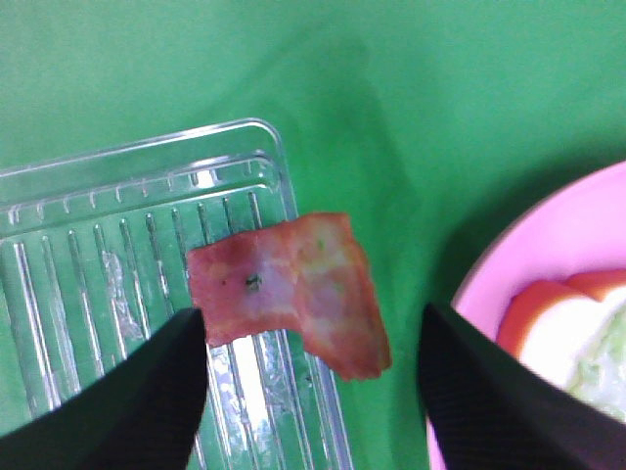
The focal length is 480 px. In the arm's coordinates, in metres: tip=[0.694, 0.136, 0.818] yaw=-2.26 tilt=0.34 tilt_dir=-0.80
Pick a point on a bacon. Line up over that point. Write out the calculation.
Bacon: pixel (266, 294)
Where the gripper would land: (307, 326)
Error right in the picture ≈ -0.014 m
Error up in the picture ≈ -0.005 m (as if seen from straight overhead; perspective puts the point's pixel above the landing spot)
Picture right, in the arm's axes = (cos(yaw), sin(yaw)) = (cos(-2.26), sin(-2.26)) = (-0.636, -0.772)
Picture up, in the arm's axes = (-sin(yaw), cos(yaw)) = (0.772, -0.636)
Move = error right * picture right + error up * picture up = -0.014 * (-0.636, -0.772) + (-0.005) * (0.772, -0.636) = (0.005, 0.014) m
Goal = tip + move = (0.694, 0.136) + (0.005, 0.014) = (0.699, 0.150) m
Length of the move = sqrt(0.005^2 + 0.014^2) = 0.015 m
Lined up to begin with (within 0.02 m)? 0.015 < 0.02, so yes
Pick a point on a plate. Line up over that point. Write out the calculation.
Plate: pixel (572, 234)
Where the gripper would land: (307, 326)
Error right in the picture ≈ 0.113 m
Error up in the picture ≈ 0.023 m
Picture right, in the arm's axes = (cos(yaw), sin(yaw)) = (cos(-2.26), sin(-2.26)) = (-0.636, -0.772)
Picture up, in the arm's axes = (-sin(yaw), cos(yaw)) = (0.772, -0.636)
Move = error right * picture right + error up * picture up = 0.113 * (-0.636, -0.772) + 0.023 * (0.772, -0.636) = (-0.054, -0.102) m
Goal = tip + move = (0.694, 0.136) + (-0.054, -0.102) = (0.640, 0.034) m
Length of the move = sqrt((-0.054)^2 + (-0.102)^2) = 0.115 m
Lined up to begin with (within 0.02 m)? 0.115 >= 0.02, so no
